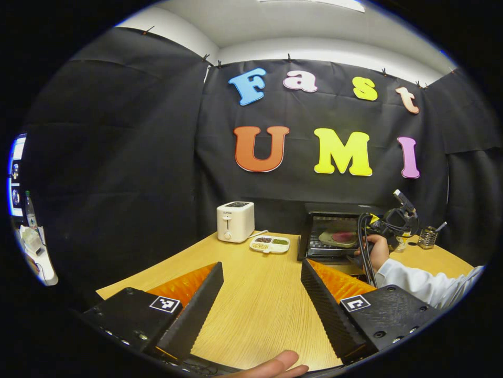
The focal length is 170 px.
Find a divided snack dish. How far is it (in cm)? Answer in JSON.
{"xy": [271, 243], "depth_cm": 59.8}
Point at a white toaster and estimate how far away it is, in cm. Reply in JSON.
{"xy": [235, 221], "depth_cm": 61.2}
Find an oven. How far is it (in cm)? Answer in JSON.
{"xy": [331, 210], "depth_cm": 48.4}
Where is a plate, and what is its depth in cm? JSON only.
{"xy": [338, 238], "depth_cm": 53.3}
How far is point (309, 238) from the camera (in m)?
0.473
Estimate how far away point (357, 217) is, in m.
0.434
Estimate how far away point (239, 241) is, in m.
0.618
